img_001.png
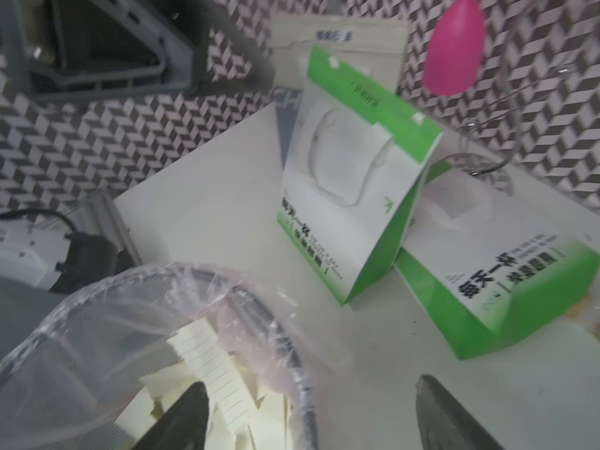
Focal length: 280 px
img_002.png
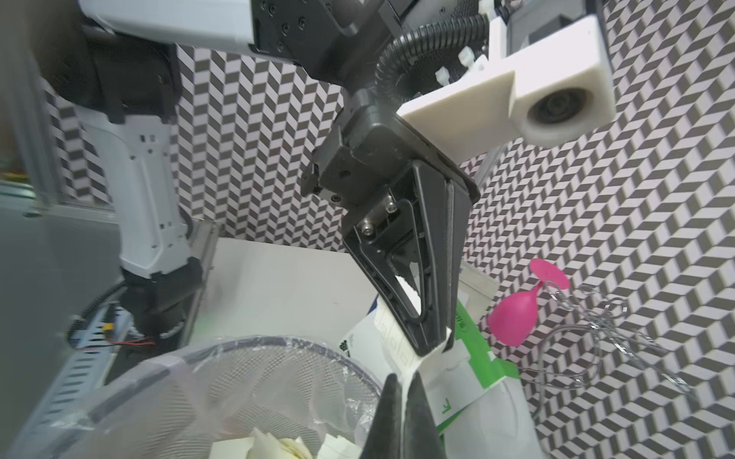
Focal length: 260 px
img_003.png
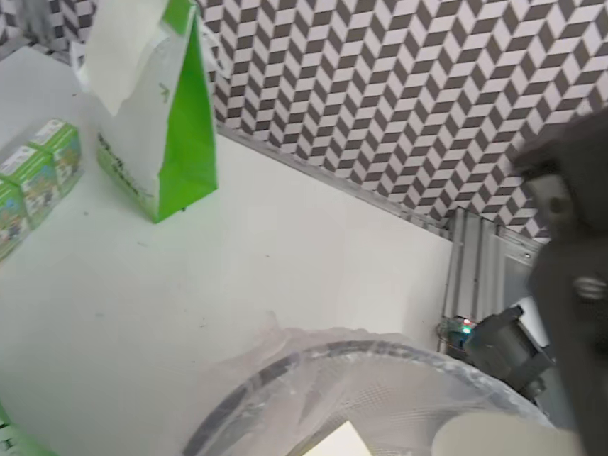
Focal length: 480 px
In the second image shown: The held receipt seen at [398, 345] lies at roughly 12.1 cm from the camera.
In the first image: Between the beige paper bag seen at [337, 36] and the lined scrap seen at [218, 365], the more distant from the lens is the beige paper bag.
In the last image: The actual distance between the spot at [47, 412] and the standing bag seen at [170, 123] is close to 28.5 cm.
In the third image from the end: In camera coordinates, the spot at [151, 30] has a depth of 12.0 cm.
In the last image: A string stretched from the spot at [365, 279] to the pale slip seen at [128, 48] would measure 37.6 cm.
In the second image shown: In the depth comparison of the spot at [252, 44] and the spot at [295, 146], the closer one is the spot at [252, 44].
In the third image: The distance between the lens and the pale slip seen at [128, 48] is 46.9 cm.
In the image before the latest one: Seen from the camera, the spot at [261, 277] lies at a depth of 64.0 cm.
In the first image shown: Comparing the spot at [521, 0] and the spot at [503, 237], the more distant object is the spot at [521, 0].
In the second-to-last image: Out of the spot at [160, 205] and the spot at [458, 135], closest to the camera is the spot at [458, 135].
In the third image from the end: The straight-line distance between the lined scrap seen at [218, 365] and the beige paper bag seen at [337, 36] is 39.0 cm.
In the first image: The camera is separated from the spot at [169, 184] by 62.9 cm.
